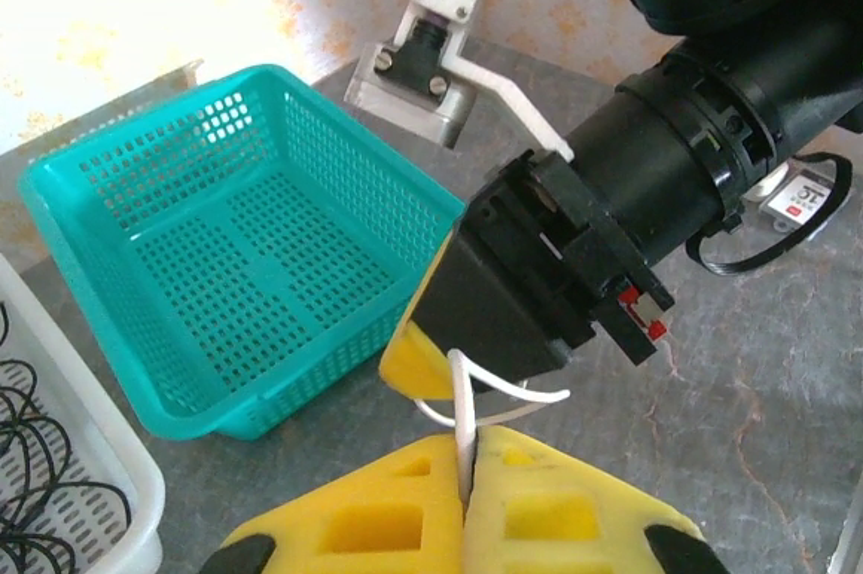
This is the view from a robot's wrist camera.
### Would a gripper nudging the teal basket at pixel x=243, y=243 straight to the image's closest side edge push it left or right?
Left

### Say the white perforated plastic basket at pixel x=116, y=559 is blown leftward. Does it drift toward the middle or the edge of the image?
The edge

### Suppose the white perforated plastic basket at pixel x=116, y=559 gets flicked horizontally so it crosses the whole picture before leaving. Does it go left or right?
Right

